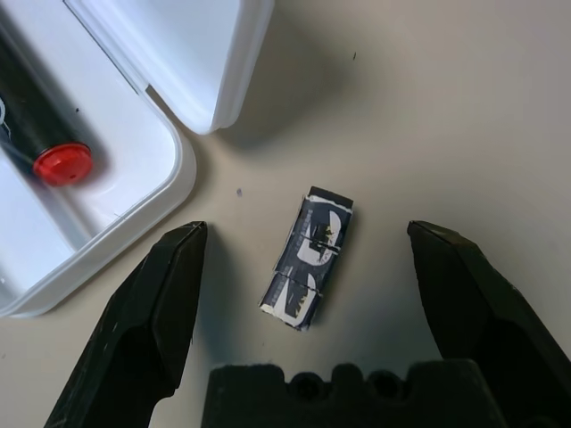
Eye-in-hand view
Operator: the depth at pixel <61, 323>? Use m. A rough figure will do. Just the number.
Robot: 0.11
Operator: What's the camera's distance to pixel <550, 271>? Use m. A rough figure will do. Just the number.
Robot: 0.11
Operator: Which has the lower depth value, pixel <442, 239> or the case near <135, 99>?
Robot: pixel <442, 239>
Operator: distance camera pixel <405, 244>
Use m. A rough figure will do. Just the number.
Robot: 0.12
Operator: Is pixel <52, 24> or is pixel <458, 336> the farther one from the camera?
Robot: pixel <52, 24>
